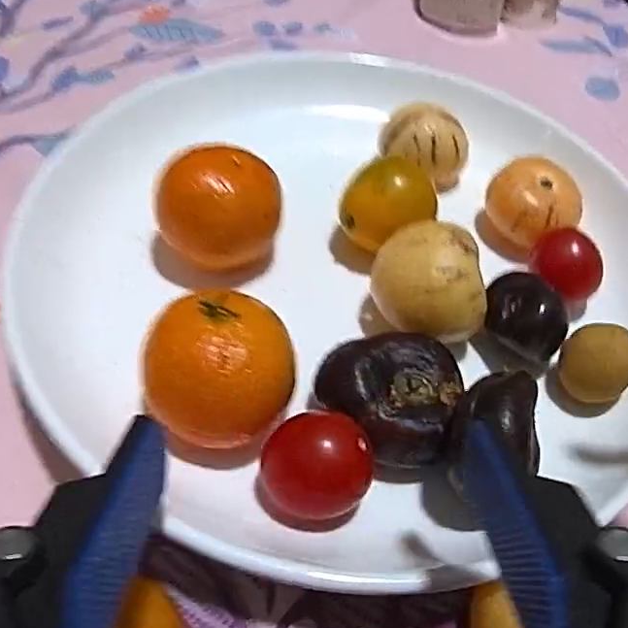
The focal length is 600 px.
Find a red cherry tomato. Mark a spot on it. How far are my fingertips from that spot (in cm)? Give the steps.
Where the fingertips would meet: pixel (313, 435), depth ≈ 13.1 cm
Red cherry tomato: pixel (314, 465), depth ≈ 14.8 cm
Forward = object depth - fingertip depth = 14.8 - 13.1 = 1.7 cm
Right of the fingertips ≈ 0.0 cm
Down from the fingertips ≈ 1.3 cm
Distance = sqrt(forward^2 + right^2 + down^2) = sqrt(1.7^2 + 0.0^2 + 1.3^2) = 2.1 cm
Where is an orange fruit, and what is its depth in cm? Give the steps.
Position in the image: (217, 365)
Edge pixels: (218, 290), (218, 447)
Size in the image = 447 - 290 = 157 px
Actual size ≈ 4.4 cm
Depth = focal length * actual size / size in the image = 600 * 4.4 / 157 = 16.8 cm
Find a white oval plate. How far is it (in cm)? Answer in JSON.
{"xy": [82, 277], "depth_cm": 21.0}
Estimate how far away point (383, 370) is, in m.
0.173
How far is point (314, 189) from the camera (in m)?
0.266
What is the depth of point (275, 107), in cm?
28.9
